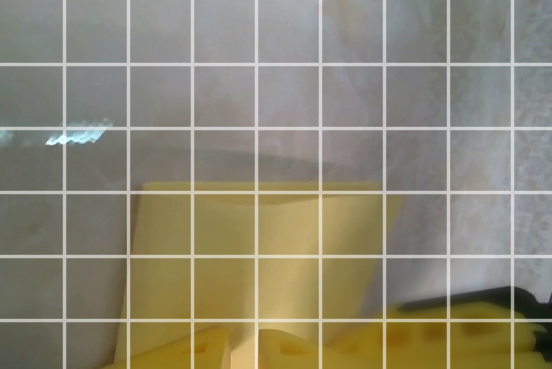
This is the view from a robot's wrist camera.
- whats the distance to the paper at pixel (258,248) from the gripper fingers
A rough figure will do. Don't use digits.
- two centimetres
